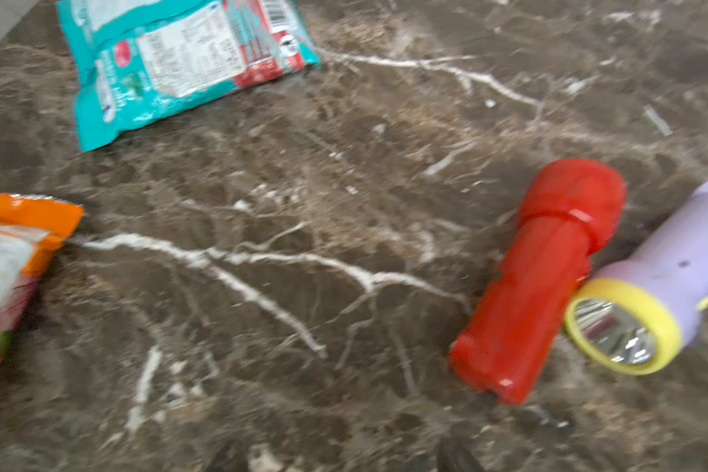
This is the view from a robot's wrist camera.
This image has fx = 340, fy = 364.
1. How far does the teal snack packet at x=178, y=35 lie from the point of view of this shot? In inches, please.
8.8
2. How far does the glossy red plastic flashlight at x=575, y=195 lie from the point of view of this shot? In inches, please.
6.7
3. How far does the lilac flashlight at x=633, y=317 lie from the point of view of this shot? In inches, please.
6.2
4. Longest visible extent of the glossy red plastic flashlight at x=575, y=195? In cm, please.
12.2
